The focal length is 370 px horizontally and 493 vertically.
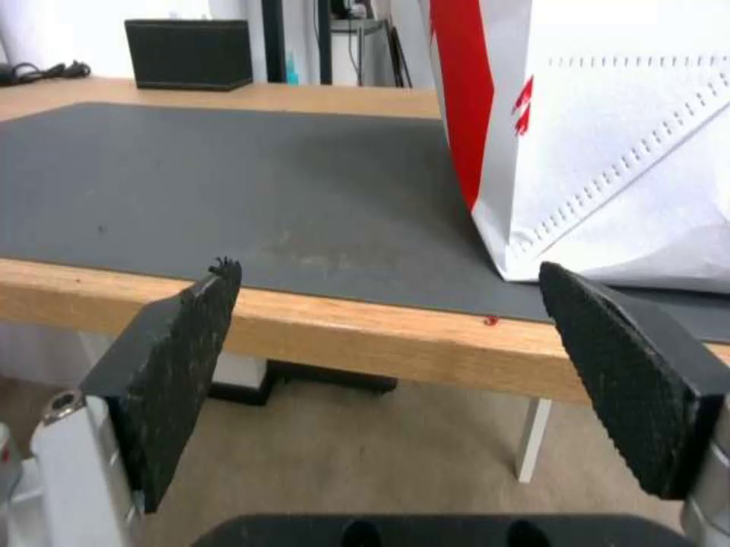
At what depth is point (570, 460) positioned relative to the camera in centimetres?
106.3

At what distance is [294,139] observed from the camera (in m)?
0.480

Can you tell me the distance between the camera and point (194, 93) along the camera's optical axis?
2.357 ft

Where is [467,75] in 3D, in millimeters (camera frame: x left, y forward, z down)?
(-68, 251, -101)

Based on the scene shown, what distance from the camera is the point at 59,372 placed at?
49.80 inches

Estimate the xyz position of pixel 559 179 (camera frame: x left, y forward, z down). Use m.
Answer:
(-0.123, 0.236, -0.045)

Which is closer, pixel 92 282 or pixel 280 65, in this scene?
pixel 92 282

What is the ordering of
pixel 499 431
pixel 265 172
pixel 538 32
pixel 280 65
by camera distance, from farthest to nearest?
1. pixel 499 431
2. pixel 280 65
3. pixel 265 172
4. pixel 538 32

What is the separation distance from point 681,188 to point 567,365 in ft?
0.365

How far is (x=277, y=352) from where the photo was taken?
0.238 meters

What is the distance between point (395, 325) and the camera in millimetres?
221

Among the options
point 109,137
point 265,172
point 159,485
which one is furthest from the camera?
point 109,137

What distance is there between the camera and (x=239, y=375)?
48.24 inches

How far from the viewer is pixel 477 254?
0.892ft

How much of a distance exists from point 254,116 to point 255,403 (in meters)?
0.843

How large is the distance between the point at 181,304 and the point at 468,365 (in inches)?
6.56

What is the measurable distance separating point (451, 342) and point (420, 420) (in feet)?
3.325

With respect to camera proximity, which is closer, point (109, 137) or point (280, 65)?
point (109, 137)

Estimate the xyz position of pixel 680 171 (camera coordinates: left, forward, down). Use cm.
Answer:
(-18.7, 22.0, -4.6)

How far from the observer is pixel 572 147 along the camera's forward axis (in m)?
0.228

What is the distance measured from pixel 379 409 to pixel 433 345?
40.50 inches

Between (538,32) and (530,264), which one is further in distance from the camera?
(530,264)

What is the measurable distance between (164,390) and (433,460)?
108.0 centimetres
